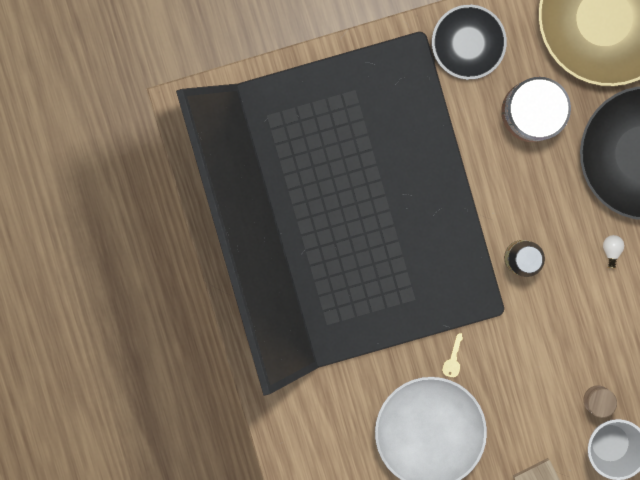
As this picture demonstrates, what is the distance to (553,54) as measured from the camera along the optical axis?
9.744ft

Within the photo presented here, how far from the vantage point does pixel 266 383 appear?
281.6 cm

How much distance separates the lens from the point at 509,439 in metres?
3.039

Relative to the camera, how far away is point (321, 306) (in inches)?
119.08

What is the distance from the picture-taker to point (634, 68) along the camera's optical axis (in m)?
3.000

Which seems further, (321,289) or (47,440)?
(47,440)

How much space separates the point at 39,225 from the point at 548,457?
113.9 cm

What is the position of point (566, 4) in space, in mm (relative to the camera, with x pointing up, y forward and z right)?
(284, 3022, 297)

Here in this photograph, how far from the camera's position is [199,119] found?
2.839 metres

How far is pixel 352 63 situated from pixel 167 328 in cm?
97.3

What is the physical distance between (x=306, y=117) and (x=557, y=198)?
12.57 inches

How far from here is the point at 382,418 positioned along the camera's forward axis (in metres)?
3.010

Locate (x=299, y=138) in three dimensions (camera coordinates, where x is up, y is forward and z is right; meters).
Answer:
(0.122, 3.022, -0.025)

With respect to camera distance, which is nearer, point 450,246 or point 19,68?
point 450,246

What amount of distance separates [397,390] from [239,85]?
413 millimetres

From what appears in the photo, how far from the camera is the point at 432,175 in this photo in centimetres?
302.2
